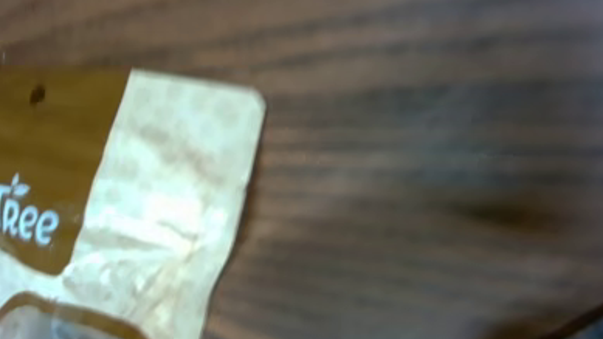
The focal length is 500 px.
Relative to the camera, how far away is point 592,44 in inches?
4.74

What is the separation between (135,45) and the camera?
0.165m

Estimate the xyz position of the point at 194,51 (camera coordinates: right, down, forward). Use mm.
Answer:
(-34, -37, 156)

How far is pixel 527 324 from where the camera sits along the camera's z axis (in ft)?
0.423

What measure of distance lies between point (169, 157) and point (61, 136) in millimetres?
38

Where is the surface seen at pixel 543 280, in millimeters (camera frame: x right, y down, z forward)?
(56, 26, 127)

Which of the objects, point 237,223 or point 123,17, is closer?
point 237,223

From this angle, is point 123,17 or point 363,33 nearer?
point 363,33

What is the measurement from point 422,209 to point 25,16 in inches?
6.33

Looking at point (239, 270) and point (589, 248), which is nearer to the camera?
point (589, 248)

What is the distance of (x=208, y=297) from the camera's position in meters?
0.161

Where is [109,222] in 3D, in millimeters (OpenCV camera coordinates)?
(-56, 15, 139)

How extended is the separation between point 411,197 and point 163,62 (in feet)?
0.288

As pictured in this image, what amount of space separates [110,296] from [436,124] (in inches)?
4.01

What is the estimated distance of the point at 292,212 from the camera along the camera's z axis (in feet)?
0.489

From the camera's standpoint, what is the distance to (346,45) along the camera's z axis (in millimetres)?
139

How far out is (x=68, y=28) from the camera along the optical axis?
17.5cm

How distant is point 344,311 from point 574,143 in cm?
7.0

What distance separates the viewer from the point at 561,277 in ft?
0.412

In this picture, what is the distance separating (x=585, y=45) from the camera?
121mm

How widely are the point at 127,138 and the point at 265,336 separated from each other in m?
0.075
